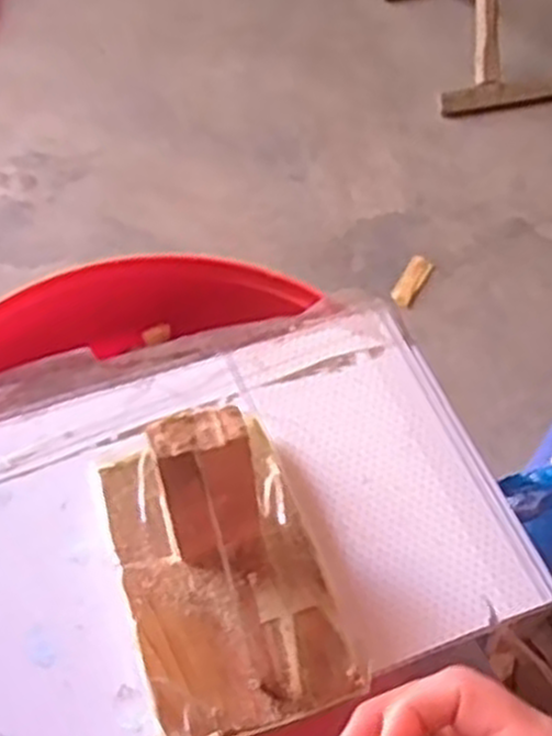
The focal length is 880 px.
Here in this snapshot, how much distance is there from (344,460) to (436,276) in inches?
23.46

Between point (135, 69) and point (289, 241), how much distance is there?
1.157 feet

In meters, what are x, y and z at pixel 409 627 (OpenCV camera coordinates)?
(0.061, 0.117, 0.381)

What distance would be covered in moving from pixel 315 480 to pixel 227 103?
822 mm

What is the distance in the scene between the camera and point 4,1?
1.300 metres

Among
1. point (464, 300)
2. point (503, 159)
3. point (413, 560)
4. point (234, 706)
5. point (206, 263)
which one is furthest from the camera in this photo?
point (503, 159)

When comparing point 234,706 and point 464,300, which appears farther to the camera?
point 464,300

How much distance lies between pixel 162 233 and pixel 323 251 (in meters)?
0.185

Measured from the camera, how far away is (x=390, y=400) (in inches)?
18.04

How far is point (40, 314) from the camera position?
0.504 metres

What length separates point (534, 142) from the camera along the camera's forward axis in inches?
44.72

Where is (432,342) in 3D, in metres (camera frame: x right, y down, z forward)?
(0.164, -0.020, 0.951)

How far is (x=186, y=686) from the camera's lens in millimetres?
343

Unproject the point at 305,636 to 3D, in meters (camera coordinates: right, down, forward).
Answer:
(0.013, 0.113, 0.356)

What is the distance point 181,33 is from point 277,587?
1.031m

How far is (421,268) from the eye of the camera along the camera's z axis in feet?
3.263

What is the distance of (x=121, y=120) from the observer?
1.164 metres

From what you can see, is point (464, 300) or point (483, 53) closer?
point (464, 300)

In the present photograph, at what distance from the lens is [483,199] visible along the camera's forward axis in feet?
3.535

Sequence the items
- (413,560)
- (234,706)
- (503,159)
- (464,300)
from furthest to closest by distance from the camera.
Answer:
1. (503,159)
2. (464,300)
3. (413,560)
4. (234,706)

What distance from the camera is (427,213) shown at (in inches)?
42.18

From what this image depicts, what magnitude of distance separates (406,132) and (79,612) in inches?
34.60
